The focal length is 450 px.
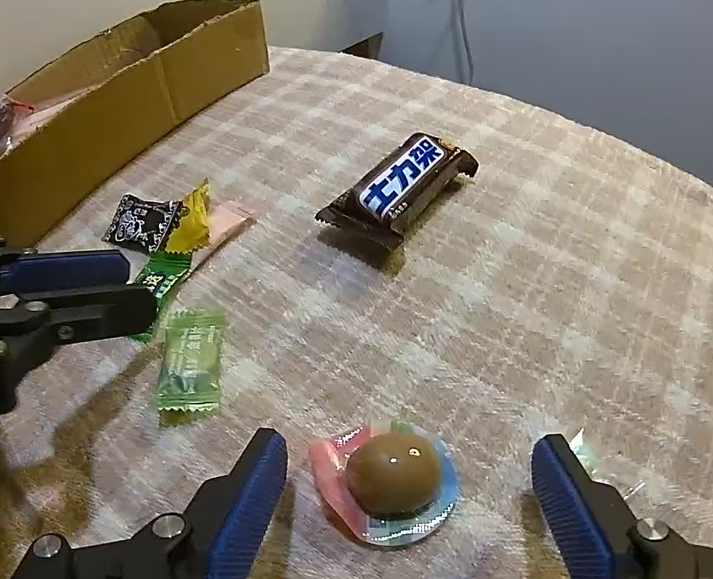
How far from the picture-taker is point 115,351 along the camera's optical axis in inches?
6.60

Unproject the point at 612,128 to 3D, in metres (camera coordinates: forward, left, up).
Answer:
(0.575, -0.390, 0.261)

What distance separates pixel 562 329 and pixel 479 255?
0.048 meters

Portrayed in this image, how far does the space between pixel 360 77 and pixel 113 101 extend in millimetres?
174

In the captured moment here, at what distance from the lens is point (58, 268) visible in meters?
0.155

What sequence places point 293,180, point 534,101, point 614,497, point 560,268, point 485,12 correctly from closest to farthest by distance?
point 614,497 → point 560,268 → point 293,180 → point 485,12 → point 534,101

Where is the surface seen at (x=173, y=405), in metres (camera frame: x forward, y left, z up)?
(0.145, 0.066, -0.040)

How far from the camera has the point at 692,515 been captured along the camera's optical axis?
4.12 inches

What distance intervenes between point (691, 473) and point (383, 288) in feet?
0.463

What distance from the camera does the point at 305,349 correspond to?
0.535 ft

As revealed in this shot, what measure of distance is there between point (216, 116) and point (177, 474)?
0.244 m

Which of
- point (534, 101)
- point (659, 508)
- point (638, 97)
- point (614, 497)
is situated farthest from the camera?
point (534, 101)

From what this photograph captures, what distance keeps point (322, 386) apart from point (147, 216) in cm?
12.9

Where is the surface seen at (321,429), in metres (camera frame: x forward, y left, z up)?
(0.142, 0.012, -0.046)

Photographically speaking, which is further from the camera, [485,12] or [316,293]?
[485,12]

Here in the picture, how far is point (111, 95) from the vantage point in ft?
0.733

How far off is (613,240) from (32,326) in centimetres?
23.7

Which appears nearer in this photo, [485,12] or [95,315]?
[95,315]

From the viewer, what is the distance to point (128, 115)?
243 mm

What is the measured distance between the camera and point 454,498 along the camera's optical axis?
0.121m

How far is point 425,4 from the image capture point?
636 millimetres

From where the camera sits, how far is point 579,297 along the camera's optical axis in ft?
0.549

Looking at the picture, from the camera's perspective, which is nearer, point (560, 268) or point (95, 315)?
point (95, 315)
